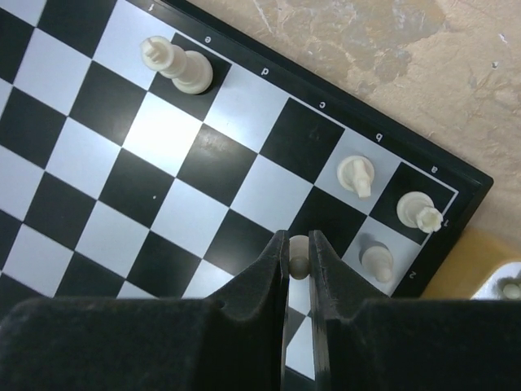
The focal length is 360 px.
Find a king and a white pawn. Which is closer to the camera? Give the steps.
King: pixel (179, 66), depth ≈ 14.3 cm
White pawn: pixel (378, 259), depth ≈ 17.9 cm
Compare the depths: 14.3 < 17.9
Closer: king
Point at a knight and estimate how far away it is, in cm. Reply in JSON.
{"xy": [356, 173], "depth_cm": 16.2}
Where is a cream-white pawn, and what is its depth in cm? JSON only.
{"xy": [299, 252], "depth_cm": 14.0}
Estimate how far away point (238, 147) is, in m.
0.176
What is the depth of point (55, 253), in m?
0.190
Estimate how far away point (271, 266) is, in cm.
10.0
